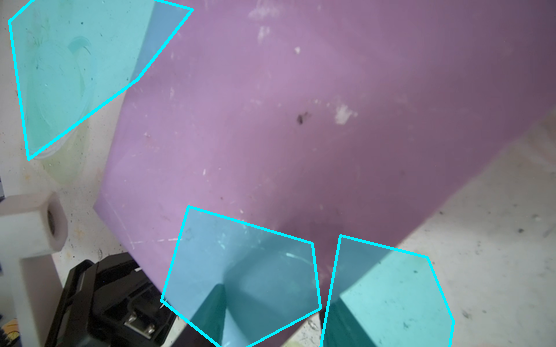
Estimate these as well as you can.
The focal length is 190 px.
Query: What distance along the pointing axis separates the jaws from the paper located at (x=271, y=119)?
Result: Roughly 1.5 cm
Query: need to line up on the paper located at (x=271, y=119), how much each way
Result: Right by 0.1 cm / up by 7.4 cm
